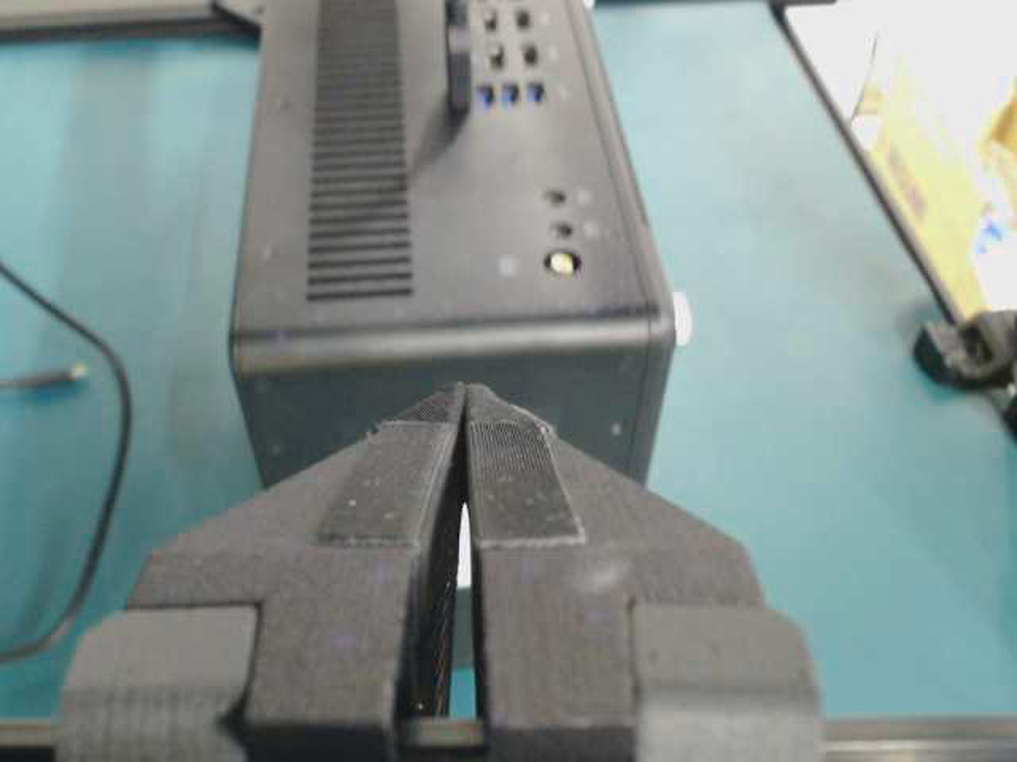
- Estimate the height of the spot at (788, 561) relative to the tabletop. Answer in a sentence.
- Measured up from the tabletop, the spot at (788, 561) is at 0cm.
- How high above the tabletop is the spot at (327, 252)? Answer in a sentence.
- The spot at (327, 252) is 20cm above the tabletop.
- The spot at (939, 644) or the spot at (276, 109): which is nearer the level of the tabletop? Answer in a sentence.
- Of the spot at (939, 644) and the spot at (276, 109), the spot at (939, 644) is lower.
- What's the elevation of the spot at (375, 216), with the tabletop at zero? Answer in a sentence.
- Measured up from the tabletop, the spot at (375, 216) is at 20cm.
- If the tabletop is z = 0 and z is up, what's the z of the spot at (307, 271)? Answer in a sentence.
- The spot at (307, 271) is 20cm above the tabletop.
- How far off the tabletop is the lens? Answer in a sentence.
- The camera is 39cm above the tabletop.
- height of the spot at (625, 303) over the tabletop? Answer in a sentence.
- Measured up from the tabletop, the spot at (625, 303) is at 20cm.
